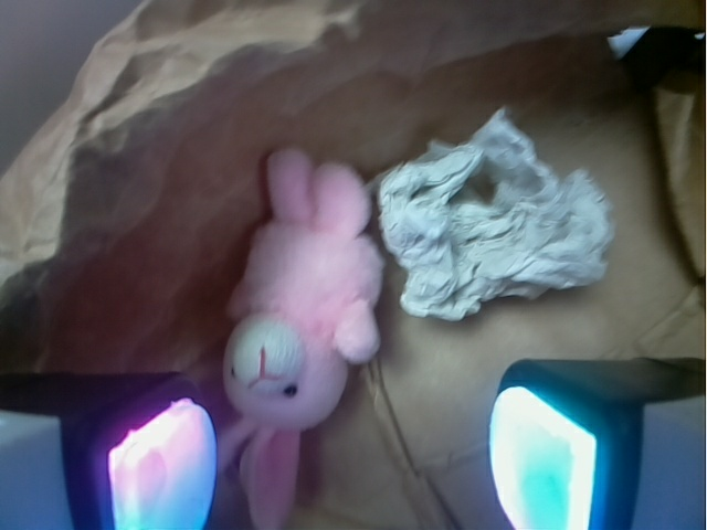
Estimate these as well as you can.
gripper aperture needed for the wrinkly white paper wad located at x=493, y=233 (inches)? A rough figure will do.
Just about 2 inches.
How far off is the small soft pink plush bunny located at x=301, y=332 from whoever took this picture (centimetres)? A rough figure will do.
The depth is 9 centimetres.
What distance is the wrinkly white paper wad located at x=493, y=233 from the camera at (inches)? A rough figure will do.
About 4 inches.
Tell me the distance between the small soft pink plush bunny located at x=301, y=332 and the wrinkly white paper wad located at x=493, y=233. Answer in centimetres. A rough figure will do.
Approximately 6 centimetres.
